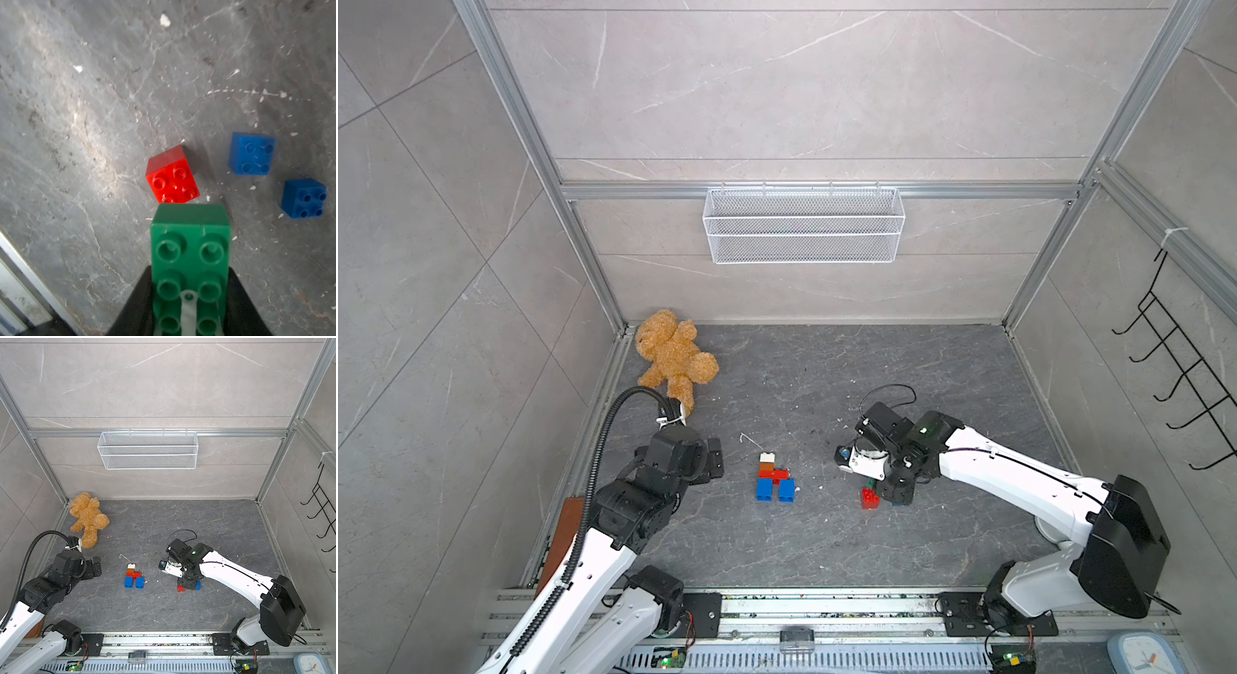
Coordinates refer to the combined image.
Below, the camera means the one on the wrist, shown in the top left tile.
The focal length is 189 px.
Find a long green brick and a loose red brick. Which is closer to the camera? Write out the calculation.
Long green brick: at (190, 232), depth: about 6.8 cm
Loose red brick: at (172, 177), depth: about 13.8 cm
Compare the depths: 6.8 < 13.8
Closer to the camera: long green brick
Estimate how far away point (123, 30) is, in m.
0.137
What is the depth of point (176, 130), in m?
0.165
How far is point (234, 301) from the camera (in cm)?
6.3
